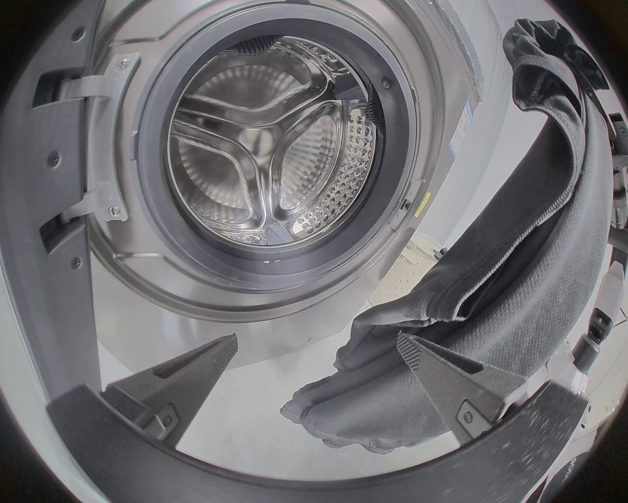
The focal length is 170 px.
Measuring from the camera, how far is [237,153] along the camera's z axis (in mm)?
344

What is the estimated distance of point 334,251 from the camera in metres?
0.28

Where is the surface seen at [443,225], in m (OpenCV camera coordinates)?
(1.442, -0.285, 1.605)

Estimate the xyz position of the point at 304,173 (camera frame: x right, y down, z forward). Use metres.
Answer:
(-0.027, -0.227, 0.474)

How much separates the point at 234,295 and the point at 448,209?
1987 mm

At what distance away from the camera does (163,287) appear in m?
0.15

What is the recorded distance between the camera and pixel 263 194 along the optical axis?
44.0 centimetres

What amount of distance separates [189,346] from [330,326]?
1.102 ft

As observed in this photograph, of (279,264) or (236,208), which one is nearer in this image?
(279,264)

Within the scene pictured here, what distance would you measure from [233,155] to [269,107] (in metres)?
0.14

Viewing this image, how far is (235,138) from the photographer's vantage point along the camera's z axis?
32.2 cm

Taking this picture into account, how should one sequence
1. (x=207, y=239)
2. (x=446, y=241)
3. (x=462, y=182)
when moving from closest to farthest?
(x=207, y=239), (x=462, y=182), (x=446, y=241)

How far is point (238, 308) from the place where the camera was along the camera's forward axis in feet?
0.72

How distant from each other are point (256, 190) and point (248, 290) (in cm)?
30.8

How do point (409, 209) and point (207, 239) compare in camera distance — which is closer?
point (207, 239)

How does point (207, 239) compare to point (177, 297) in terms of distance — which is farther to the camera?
point (207, 239)

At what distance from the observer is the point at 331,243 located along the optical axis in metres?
0.31

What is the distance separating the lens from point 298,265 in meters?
0.27

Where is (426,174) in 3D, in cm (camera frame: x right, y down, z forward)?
(19.7, -13.4, 24.8)

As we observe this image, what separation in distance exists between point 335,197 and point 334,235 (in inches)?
8.25

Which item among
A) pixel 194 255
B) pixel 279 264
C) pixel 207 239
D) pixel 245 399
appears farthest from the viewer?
pixel 245 399

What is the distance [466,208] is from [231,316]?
262.3 cm

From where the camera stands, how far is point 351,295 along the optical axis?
1.210 feet
